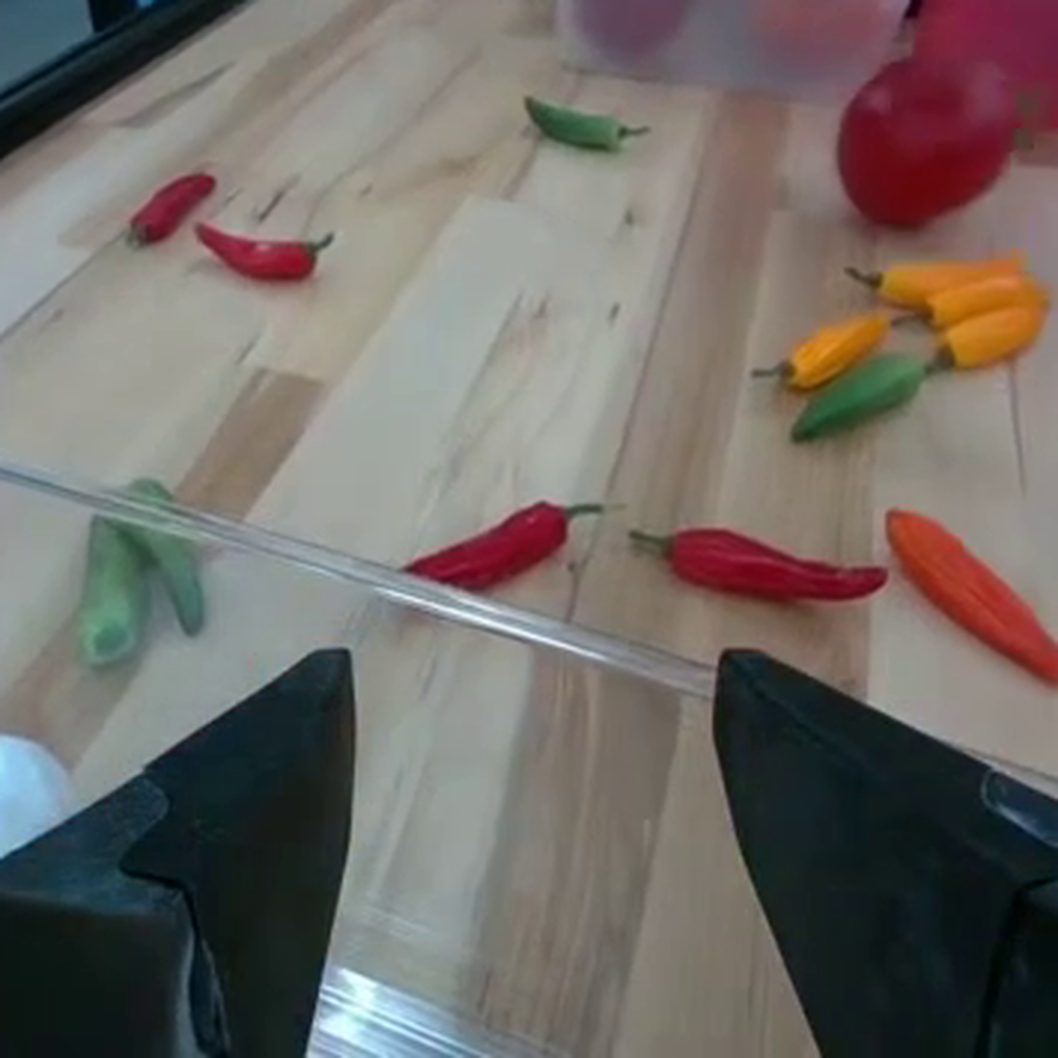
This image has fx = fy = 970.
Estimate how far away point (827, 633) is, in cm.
25.0
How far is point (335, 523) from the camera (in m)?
0.282
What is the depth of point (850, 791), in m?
0.077
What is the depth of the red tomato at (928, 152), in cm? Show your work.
True size ~ 6.0 cm
Edge pixels: (928, 61), (928, 222)
Size in the image = 222 - 61 = 161 px
Depth = focal length * true size / size in the image = 970 * 6.0 / 161 = 36.1 cm
